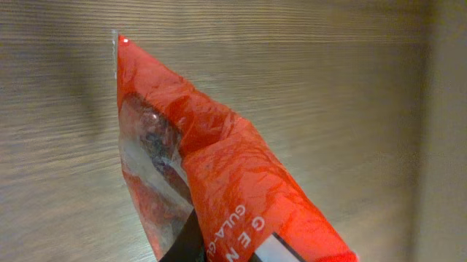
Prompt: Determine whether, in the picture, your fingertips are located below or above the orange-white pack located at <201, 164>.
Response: below

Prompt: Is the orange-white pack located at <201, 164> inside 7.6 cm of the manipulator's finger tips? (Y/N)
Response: Y

